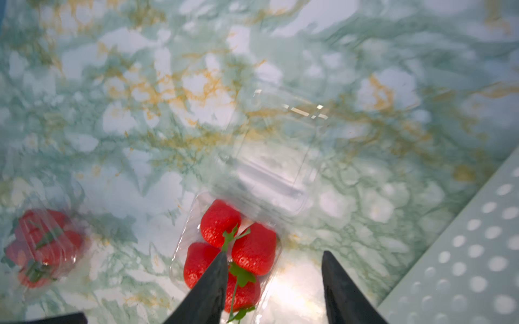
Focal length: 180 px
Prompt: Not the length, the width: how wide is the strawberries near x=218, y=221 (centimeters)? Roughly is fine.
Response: My estimate is 3 cm.

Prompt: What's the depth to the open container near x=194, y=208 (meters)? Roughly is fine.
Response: Depth: 0.21 m.

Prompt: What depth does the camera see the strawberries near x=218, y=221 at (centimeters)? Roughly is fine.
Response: Close to 17 cm.

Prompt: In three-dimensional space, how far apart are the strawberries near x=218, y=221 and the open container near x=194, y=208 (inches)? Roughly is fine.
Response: I'd say 2 in.

